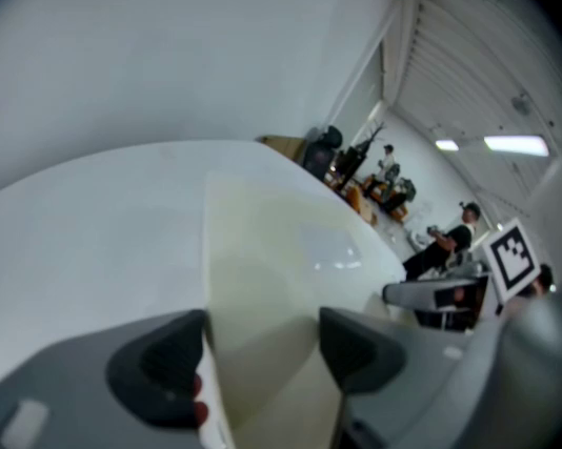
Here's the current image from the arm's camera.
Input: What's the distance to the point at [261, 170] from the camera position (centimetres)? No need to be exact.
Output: 36
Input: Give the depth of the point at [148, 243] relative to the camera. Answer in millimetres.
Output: 143
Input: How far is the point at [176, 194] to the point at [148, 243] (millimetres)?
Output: 96
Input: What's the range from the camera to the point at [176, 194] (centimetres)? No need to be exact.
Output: 21
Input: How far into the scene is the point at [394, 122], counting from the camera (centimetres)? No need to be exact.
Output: 347
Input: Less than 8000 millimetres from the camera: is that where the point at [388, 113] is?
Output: Yes.
